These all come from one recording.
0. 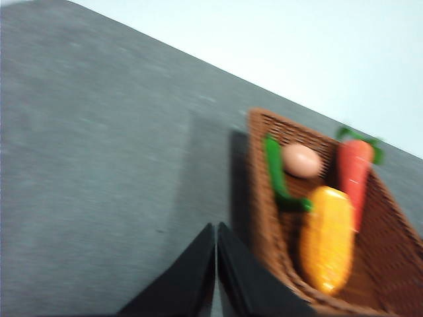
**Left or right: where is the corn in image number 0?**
Right

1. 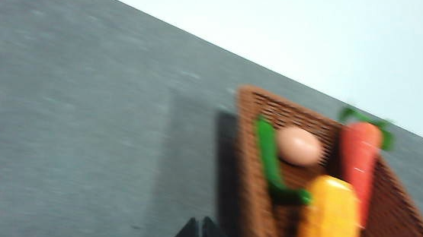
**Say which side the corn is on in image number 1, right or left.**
Right

